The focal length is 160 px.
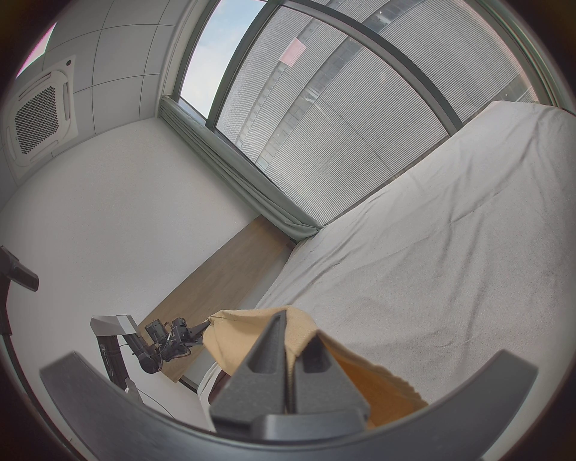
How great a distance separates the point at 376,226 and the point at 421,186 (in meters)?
0.284

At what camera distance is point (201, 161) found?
1.491 m

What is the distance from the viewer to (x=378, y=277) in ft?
1.360

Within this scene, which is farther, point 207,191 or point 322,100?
point 207,191

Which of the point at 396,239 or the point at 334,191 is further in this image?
the point at 334,191

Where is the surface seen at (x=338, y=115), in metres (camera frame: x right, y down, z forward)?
(0.371, -0.845, 0.942)

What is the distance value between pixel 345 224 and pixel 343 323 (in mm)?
707

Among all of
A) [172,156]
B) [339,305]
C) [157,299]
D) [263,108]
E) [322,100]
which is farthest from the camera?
[172,156]

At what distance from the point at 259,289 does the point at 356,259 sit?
83.3 cm

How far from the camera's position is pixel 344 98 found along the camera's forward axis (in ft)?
2.809

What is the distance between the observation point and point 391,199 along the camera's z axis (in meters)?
0.717

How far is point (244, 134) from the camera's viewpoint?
1350 millimetres

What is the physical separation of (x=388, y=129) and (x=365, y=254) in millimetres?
925

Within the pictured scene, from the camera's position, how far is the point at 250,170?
1.321m

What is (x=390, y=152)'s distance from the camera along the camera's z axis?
905 millimetres

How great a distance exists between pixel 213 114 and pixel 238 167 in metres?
0.744

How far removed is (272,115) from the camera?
1.145 meters

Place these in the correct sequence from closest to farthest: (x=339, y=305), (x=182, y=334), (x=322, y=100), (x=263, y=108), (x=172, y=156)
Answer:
(x=182, y=334) → (x=339, y=305) → (x=322, y=100) → (x=263, y=108) → (x=172, y=156)

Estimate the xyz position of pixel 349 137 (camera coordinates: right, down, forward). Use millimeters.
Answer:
(458, -689, 992)

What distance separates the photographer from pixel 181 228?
1081 millimetres

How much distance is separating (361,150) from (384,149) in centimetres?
16.5

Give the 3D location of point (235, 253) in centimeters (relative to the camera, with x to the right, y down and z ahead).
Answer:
(-41.9, 17.9, 120.1)

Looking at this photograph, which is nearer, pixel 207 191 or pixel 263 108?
pixel 263 108
